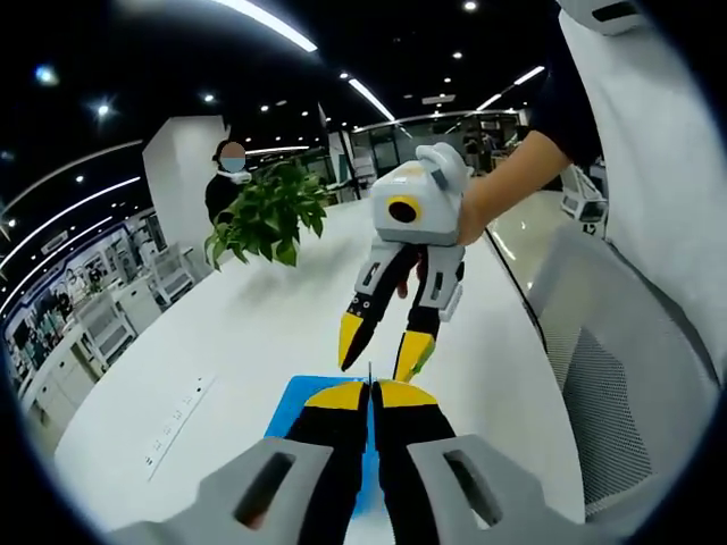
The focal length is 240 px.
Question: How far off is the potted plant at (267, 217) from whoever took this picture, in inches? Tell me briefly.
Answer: From the viewpoint of this photo, the potted plant at (267, 217) is 21.6 inches away.

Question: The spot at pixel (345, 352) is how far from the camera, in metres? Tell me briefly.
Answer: The spot at pixel (345, 352) lies at roughly 0.193 metres from the camera.

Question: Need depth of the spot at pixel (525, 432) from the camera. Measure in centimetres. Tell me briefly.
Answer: In camera coordinates, the spot at pixel (525, 432) has a depth of 18.1 centimetres.

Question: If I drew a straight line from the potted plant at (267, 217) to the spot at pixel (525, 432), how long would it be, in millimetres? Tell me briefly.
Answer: distance from the potted plant at (267, 217) to the spot at pixel (525, 432) is roughly 646 millimetres

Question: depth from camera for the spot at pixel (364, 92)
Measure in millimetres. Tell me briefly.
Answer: Seen from the camera, the spot at pixel (364, 92) lies at a depth of 3652 millimetres.

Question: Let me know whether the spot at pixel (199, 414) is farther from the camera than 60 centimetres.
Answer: no

